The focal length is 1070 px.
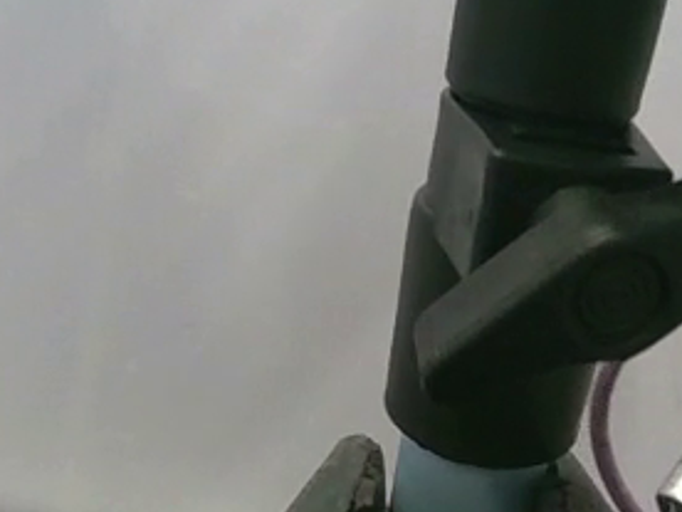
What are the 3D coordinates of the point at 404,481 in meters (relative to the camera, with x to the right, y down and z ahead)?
(0.008, 0.027, 0.129)

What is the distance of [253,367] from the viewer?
0.656 meters

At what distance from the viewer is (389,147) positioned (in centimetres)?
59.5

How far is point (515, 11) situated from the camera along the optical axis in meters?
0.111

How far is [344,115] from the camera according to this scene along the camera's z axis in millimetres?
592

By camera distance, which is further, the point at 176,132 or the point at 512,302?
the point at 176,132

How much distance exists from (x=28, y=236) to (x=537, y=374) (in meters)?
0.571

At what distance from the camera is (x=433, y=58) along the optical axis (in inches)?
22.62

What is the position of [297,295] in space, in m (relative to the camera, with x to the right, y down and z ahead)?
(-0.023, 0.024, 0.635)

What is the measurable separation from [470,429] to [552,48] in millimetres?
43

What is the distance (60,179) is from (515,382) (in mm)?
546

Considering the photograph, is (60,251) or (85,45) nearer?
(85,45)

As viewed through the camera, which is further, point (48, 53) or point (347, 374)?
point (347, 374)

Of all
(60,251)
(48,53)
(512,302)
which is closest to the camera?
(512,302)

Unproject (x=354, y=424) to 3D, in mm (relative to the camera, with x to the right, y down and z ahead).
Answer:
(10, 104, 661)

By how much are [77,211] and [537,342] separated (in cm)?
55.5

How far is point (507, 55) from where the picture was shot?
0.113 m

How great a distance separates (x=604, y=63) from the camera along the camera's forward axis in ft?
0.363

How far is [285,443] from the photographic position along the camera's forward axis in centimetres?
67.3

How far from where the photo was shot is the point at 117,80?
0.604m

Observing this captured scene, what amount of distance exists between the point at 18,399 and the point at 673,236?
25.07 inches

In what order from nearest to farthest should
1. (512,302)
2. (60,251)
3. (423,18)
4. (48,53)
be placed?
1. (512,302)
2. (423,18)
3. (48,53)
4. (60,251)
